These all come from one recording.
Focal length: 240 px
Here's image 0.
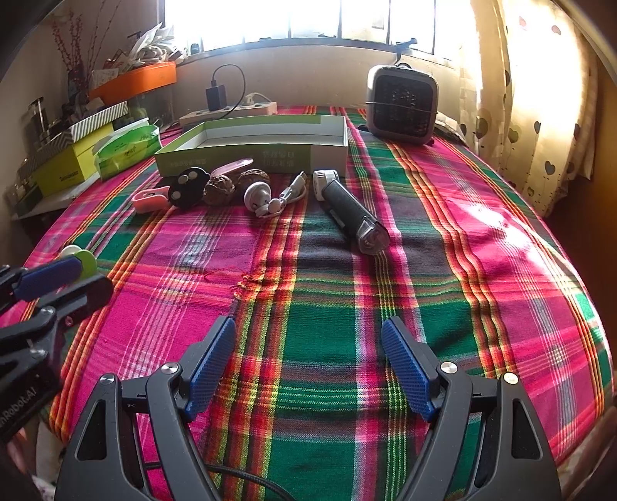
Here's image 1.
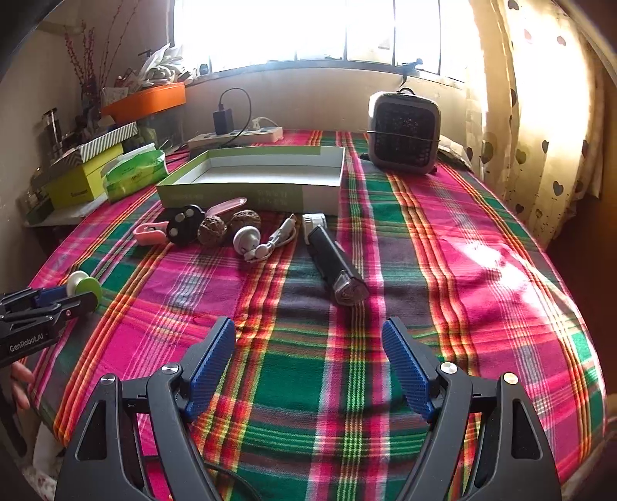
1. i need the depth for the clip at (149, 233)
21.4 cm.
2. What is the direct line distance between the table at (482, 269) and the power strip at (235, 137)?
56.1 cm.
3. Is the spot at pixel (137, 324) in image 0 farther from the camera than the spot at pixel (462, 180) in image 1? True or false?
False.
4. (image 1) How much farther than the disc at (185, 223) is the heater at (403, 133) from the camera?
9.0 cm.
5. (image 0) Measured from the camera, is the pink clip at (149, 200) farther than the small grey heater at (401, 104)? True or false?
False.
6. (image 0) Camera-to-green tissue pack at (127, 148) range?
30.1 cm.
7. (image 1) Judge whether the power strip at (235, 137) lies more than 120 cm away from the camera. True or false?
False.
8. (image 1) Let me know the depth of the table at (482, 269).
17.9 cm.
